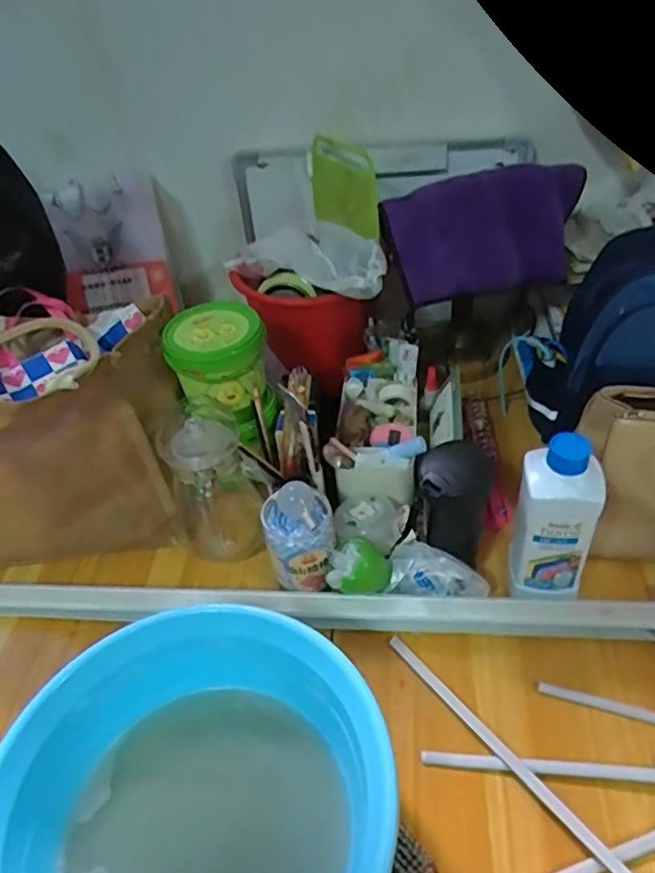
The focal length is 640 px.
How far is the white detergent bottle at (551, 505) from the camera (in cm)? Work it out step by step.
Edges: (571, 432), (545, 598)
Actual span ≈ 18.7 cm
Span in pixels = sqrt((571 - 545)^2 + (598 - 432)^2) = 168 px
Distance = focal length * actual span / span in pixels = 640 * 18.7 / 168 = 71.2 cm
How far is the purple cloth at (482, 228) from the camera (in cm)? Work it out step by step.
Edges: (379, 215), (586, 179)
Actual span ≈ 30.0 cm
Span in pixels = sqrt((586 - 379)^2 + (215 - 179)^2) = 210 px
Distance = focal length * actual span / span in pixels = 640 * 30.0 / 210 = 91.4 cm
